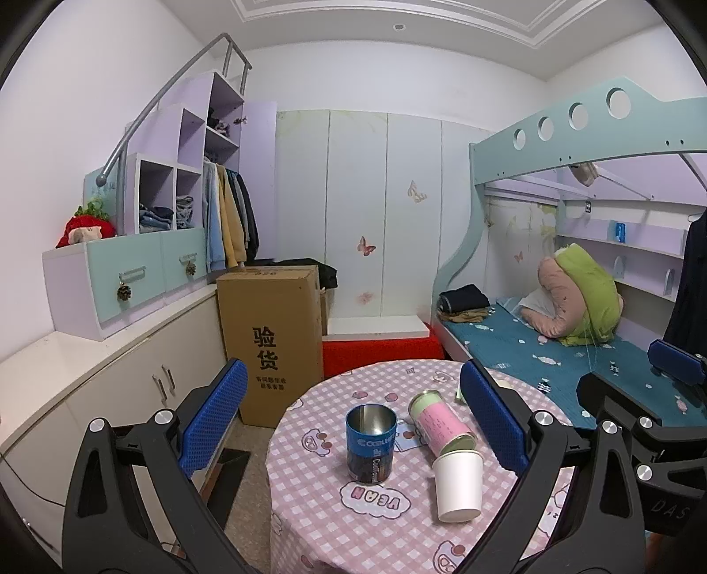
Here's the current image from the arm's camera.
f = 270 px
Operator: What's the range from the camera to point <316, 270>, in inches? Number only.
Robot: 55.1
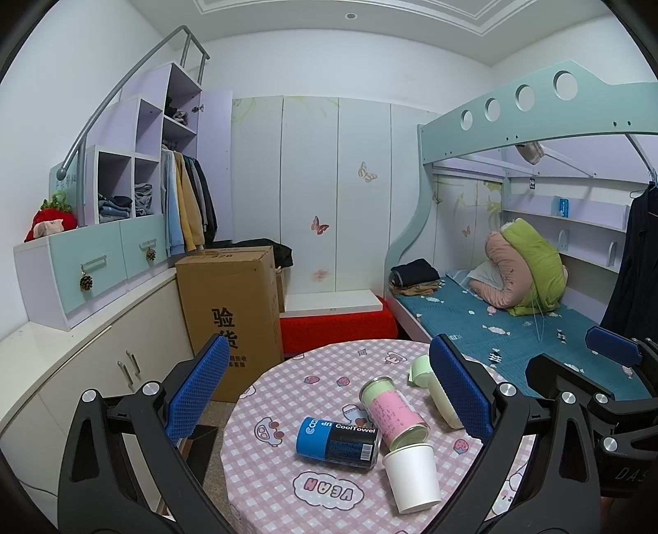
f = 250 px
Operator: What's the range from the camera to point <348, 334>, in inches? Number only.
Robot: 61.4
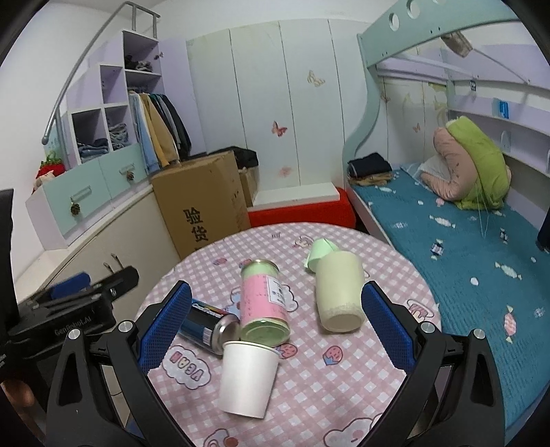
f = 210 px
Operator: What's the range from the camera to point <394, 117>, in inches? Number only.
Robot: 55.8
